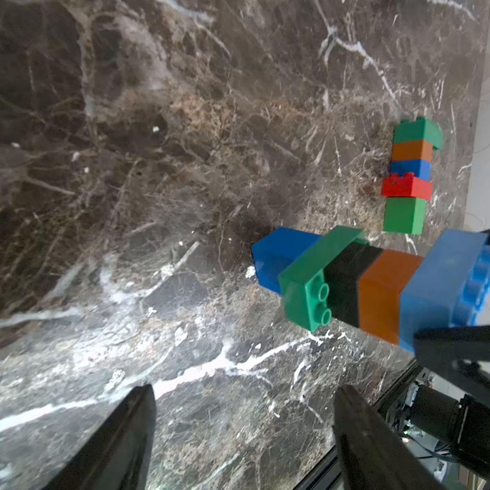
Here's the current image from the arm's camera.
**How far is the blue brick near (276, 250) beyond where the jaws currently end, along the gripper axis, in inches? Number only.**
3.8

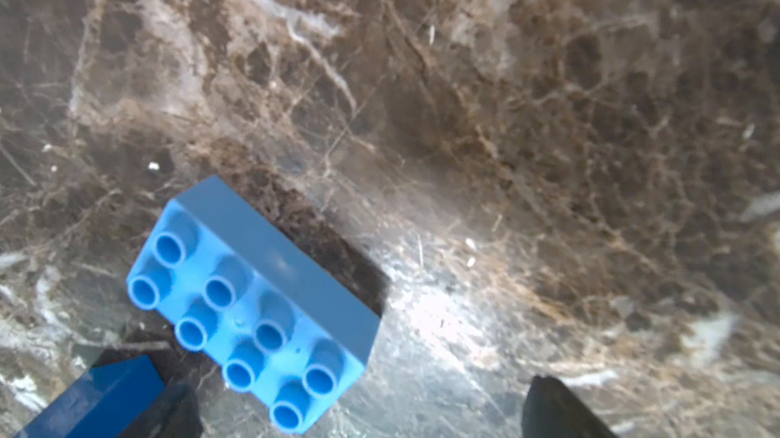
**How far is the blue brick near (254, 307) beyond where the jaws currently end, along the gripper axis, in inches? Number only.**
0.7

